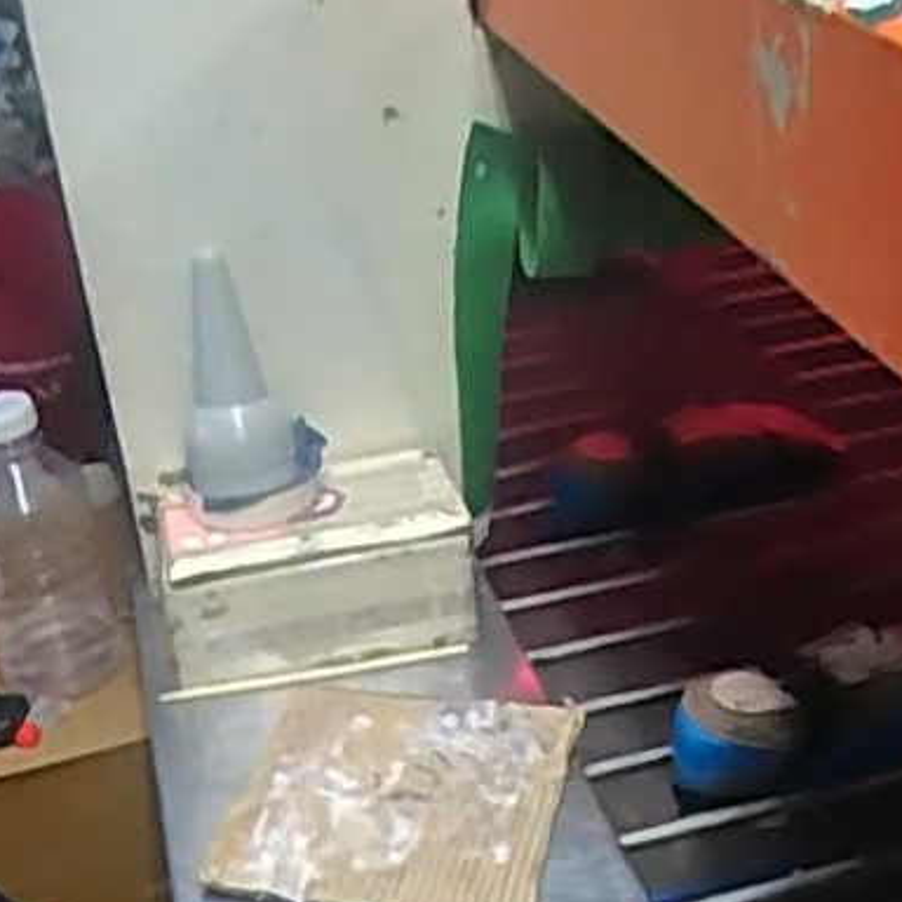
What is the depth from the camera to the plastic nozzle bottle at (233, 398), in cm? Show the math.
Opposite edges: (210, 250), (219, 542)
Real span across the line of sight ≈ 18.1 cm
Apparent span = sqrt((219 - 210)^2 + (542 - 250)^2) = 292 px
Focal length ≈ 1480 px
Distance = focal length * real span / apparent span = 1480 * 18.1 / 292 = 91.7 cm
